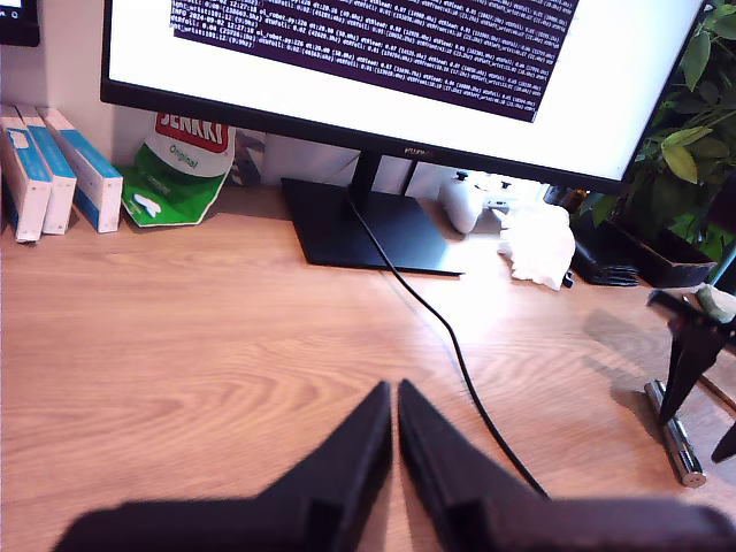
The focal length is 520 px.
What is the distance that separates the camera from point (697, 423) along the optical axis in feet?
1.578

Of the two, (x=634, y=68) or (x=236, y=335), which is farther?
(x=634, y=68)

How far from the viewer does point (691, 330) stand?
1.297ft

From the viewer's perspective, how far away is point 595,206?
74.2cm

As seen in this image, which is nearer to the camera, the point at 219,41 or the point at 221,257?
the point at 219,41

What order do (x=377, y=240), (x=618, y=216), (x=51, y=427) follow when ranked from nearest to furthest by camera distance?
(x=51, y=427) → (x=377, y=240) → (x=618, y=216)

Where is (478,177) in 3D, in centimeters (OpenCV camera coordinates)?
(13.7, -15.4, 73.3)

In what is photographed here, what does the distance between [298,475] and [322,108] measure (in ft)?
1.396

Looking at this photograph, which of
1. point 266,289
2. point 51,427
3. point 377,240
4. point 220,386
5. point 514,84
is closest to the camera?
point 51,427

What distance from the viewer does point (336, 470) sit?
0.087m

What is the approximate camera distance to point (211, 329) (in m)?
0.390

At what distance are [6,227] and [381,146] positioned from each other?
32.2cm

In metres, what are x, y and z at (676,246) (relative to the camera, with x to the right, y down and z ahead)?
(0.452, -0.061, 0.802)

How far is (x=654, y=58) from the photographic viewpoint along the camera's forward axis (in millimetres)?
552

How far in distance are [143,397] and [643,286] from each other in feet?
2.118

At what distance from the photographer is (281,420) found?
0.340 metres

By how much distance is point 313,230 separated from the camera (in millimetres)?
554

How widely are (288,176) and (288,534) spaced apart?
621mm

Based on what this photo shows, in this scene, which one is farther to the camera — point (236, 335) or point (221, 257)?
point (221, 257)

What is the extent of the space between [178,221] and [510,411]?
0.342 meters

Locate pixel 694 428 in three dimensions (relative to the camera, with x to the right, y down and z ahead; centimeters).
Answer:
(28.2, 12.8, 47.2)

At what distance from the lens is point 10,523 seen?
240 millimetres

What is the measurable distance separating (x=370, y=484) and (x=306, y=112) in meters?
0.419
